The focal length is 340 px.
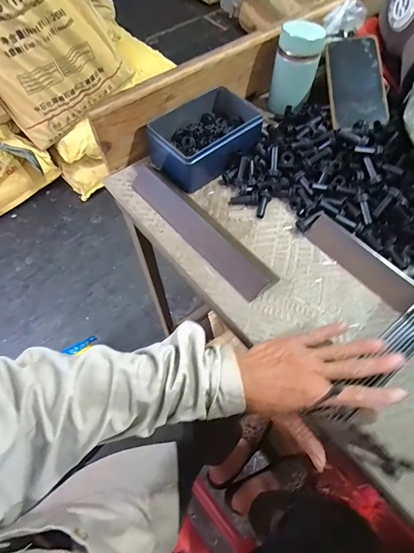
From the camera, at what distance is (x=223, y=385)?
30.9cm

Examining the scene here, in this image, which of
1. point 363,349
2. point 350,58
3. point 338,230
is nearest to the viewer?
point 363,349

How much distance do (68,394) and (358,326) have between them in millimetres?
309

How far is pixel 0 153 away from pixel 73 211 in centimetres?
36.7

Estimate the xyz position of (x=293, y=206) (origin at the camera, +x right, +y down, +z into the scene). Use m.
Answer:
(0.118, -0.096, 0.463)

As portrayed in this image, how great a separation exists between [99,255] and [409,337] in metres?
1.289

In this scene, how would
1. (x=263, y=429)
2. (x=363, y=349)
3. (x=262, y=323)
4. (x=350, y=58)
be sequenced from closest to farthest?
(x=363, y=349) < (x=262, y=323) < (x=350, y=58) < (x=263, y=429)

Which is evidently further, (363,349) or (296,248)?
(296,248)

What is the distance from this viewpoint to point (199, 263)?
0.418 meters

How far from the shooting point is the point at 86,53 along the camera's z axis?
1261mm

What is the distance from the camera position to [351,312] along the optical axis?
39.3 cm

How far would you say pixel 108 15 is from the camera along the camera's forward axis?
1.917m

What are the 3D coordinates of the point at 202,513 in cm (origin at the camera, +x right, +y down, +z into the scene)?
(-1.2, 67.7, 96.6)

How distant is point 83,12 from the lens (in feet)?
4.192

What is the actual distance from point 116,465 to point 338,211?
1.528 feet

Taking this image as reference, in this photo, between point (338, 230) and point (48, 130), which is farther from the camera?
point (48, 130)

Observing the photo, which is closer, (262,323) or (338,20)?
(262,323)

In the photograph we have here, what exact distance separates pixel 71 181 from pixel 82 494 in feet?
4.673

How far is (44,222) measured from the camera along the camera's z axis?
62.42 inches

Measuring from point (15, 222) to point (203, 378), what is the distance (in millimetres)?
1564

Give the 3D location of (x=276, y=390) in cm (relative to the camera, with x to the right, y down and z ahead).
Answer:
(6.5, 10.6, 31.4)

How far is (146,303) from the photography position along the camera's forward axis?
130.1 centimetres

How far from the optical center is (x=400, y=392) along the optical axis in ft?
0.996
